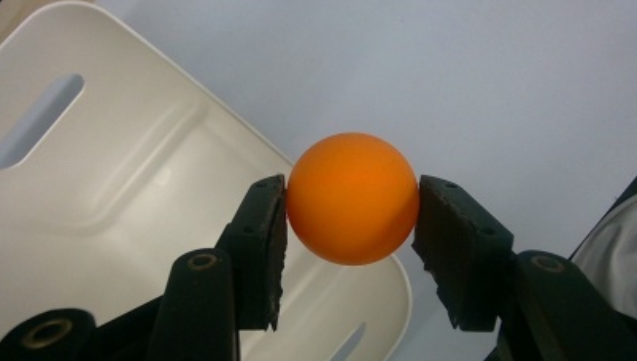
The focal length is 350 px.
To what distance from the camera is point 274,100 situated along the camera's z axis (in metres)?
0.336

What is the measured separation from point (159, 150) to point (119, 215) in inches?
2.83

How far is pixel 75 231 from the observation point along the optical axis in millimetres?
309

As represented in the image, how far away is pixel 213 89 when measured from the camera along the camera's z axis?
1.118 ft

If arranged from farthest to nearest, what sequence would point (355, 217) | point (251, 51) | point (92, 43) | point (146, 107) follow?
point (251, 51) → point (146, 107) → point (92, 43) → point (355, 217)

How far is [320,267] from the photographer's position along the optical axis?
0.316 m

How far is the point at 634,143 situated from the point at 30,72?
0.471m

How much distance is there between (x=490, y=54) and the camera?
1.050 feet

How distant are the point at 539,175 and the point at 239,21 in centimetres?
32.3

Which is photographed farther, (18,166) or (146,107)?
(146,107)

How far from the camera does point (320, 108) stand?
332 mm

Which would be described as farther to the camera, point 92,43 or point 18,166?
point 18,166

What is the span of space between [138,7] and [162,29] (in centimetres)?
3.5

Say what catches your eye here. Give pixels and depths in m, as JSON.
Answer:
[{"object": "orange ball", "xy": [351, 199], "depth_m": 0.081}]

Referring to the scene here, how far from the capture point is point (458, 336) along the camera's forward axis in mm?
313

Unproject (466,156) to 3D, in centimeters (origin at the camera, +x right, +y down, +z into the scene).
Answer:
(13.8, -2.2, 32.0)

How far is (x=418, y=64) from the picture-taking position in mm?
325

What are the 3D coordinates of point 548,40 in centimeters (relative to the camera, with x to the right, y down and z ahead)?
(21.4, -13.0, 31.6)
